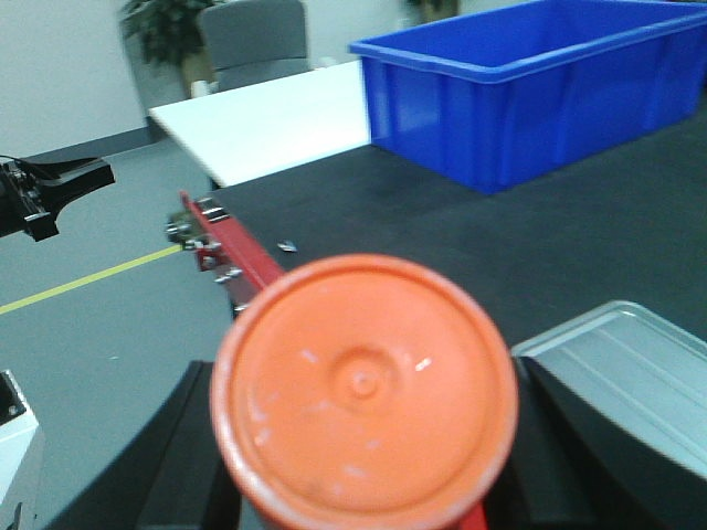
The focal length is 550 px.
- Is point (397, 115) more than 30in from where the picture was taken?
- Yes
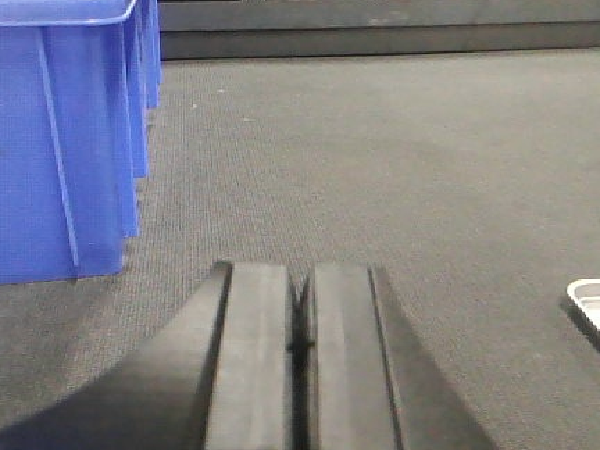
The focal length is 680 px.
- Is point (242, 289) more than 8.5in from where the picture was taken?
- No
